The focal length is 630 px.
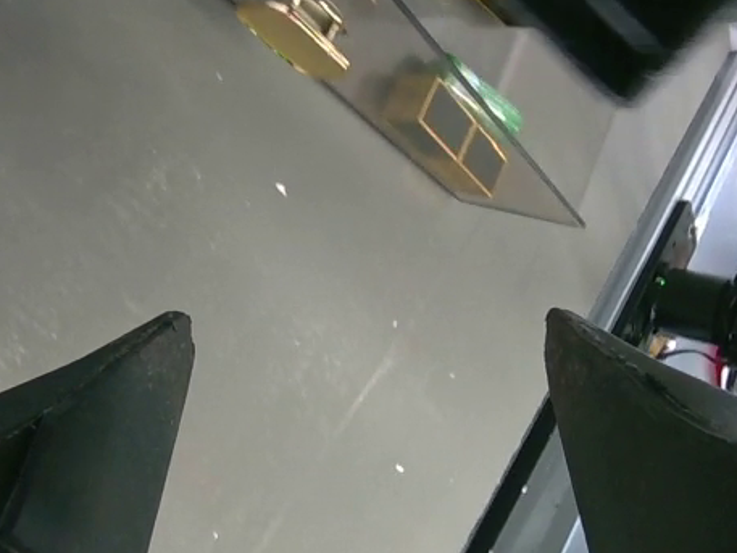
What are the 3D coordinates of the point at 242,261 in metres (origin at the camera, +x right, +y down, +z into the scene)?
(-0.050, -0.006, 0.248)

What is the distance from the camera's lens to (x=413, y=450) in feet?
1.204

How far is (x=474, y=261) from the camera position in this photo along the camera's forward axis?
0.370 metres

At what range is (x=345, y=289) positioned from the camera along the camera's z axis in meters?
0.294

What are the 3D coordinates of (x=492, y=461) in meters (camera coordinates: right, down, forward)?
(0.086, 0.128, 0.443)

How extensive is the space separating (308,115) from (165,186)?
0.228 feet

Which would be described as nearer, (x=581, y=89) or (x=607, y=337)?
(x=607, y=337)

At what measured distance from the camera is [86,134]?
192 mm

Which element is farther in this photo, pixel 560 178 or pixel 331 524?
pixel 560 178

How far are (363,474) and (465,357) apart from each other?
0.314 ft

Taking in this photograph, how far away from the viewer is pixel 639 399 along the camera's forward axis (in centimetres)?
9.6

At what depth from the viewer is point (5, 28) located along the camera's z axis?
0.169 metres

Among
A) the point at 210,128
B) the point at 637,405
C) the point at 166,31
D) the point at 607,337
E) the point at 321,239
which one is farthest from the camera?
the point at 321,239

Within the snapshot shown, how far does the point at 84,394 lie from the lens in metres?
0.096

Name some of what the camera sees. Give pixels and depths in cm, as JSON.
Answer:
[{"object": "gold knob", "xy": [297, 26], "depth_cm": 18.2}]

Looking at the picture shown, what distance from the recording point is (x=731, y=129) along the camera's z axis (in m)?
0.672

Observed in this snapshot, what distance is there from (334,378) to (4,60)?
0.191 m

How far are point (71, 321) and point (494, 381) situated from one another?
0.286m
